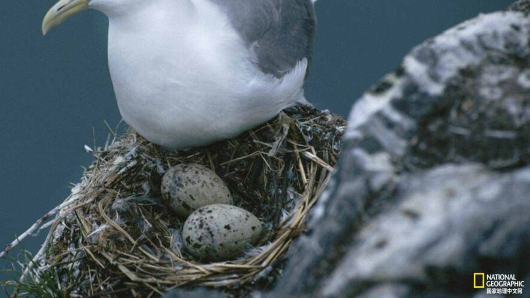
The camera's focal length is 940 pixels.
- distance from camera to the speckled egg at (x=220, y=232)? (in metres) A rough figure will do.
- 0.63 m.
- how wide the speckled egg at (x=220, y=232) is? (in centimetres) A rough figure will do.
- 4 cm.
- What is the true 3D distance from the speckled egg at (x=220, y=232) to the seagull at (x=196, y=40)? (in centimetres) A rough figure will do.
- 14 cm.
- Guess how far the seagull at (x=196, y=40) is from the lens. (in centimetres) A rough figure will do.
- 69 cm.
